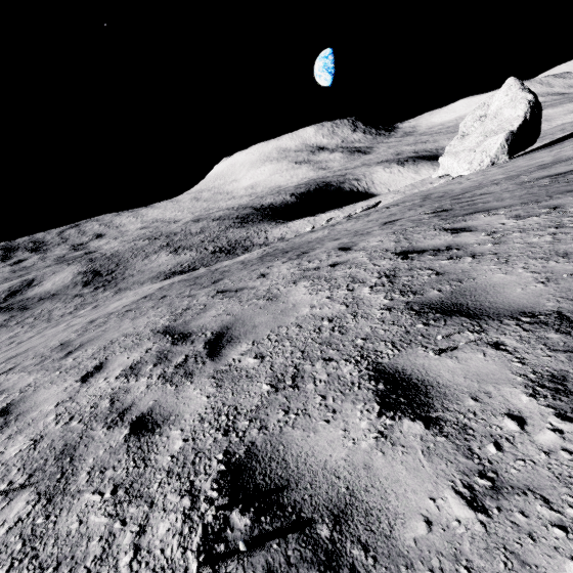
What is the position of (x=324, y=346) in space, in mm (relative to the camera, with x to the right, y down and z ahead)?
(340, 537, 2946)

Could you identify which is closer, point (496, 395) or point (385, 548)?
point (385, 548)

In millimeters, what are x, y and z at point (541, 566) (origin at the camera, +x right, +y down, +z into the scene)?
(824, 905, 1089)

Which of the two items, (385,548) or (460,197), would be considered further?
(460,197)

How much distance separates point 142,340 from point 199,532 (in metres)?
4.12

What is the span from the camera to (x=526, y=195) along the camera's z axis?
20.8ft

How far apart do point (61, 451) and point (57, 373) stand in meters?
2.79

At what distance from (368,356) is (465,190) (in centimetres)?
1268

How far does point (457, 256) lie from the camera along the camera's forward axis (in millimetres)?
4132

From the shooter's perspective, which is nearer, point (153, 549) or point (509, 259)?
point (153, 549)

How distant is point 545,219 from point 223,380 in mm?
4625

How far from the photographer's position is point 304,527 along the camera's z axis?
143 centimetres

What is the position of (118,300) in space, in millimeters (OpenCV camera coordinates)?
(-9829, 814, 18900)

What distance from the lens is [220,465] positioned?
1926 millimetres

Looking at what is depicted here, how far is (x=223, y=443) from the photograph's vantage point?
82.5 inches

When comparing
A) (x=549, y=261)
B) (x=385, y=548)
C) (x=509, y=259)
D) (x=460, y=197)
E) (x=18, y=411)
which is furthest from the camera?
(x=460, y=197)

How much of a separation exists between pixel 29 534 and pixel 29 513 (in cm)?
23

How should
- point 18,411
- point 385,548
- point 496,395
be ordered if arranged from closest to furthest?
point 385,548 < point 496,395 < point 18,411

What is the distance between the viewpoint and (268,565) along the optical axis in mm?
1325

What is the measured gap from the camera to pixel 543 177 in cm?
845

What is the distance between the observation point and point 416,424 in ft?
5.89

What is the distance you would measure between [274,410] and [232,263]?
45.3 feet

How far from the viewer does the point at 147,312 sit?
26.0 ft
